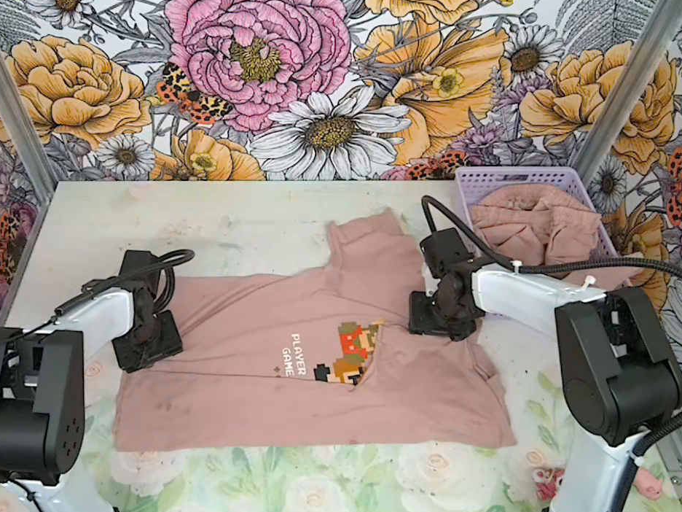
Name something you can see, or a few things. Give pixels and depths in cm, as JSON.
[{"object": "pink garments in basket", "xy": [530, 223], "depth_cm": 107.4}, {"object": "lilac perforated plastic basket", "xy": [472, 181], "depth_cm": 118.0}]
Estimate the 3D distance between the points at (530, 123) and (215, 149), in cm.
67.0
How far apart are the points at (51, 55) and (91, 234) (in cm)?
35.3
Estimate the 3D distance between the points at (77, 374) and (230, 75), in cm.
71.0
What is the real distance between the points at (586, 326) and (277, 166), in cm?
81.4
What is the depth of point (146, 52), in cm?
102.8
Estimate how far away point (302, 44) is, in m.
1.02
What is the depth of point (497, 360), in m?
0.96
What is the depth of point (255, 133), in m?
1.18
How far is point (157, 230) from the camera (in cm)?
116.0
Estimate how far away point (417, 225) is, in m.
1.18
